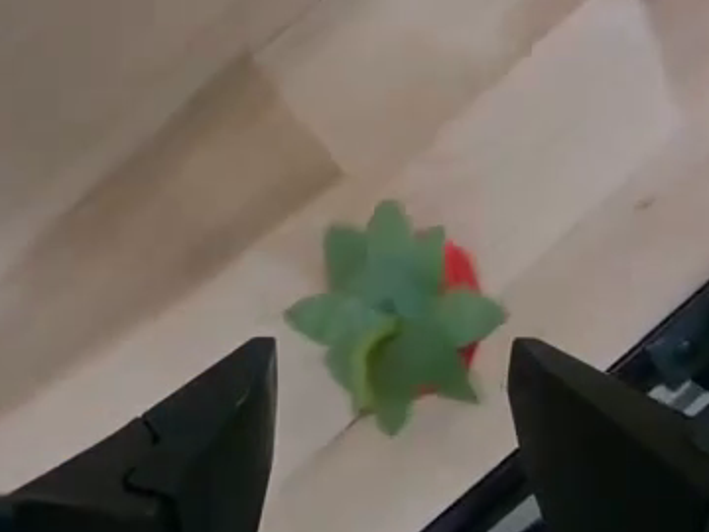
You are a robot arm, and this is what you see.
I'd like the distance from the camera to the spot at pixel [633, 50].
0.136 m
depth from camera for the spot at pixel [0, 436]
0.124 m
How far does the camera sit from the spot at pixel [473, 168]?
0.135 m
